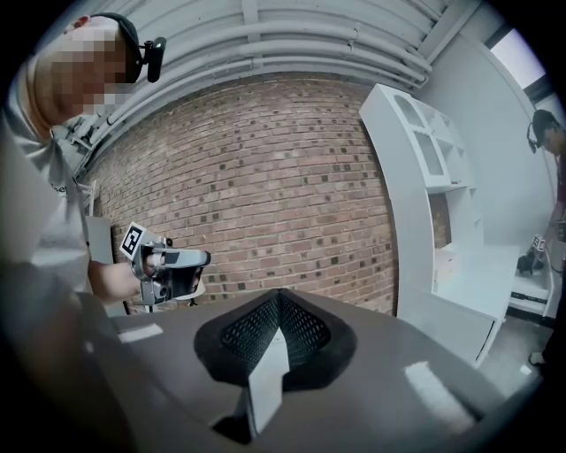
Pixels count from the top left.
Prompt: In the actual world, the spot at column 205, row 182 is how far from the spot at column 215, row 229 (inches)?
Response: 11.6 in

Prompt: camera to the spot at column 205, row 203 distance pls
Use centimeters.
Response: 71.7 cm

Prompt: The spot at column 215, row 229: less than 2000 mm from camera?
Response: Yes

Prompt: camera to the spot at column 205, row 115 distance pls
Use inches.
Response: 29.4 in

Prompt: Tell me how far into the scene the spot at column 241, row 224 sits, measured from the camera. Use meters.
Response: 0.713 m

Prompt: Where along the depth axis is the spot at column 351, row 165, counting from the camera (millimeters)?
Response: 733 mm

